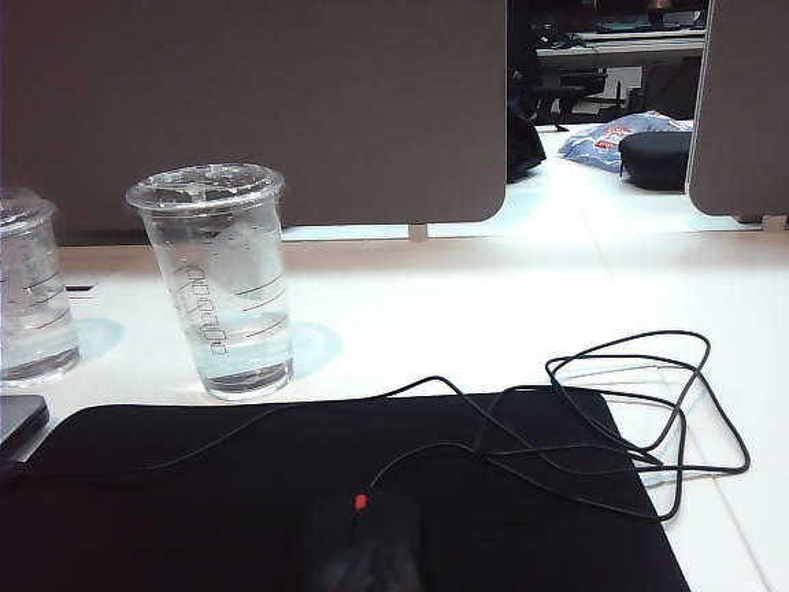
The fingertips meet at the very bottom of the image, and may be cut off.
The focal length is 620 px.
1. fingertips to the cup @ (208, 215), forward component along the gripper's axis only? Reply in plain English.
27.9 cm.
2. In which direction and by how much should the end effector translate sideways to align with the cup @ (208, 215)? Reply in plain English.
13.5 cm to the left to line up with the cup @ (208, 215).
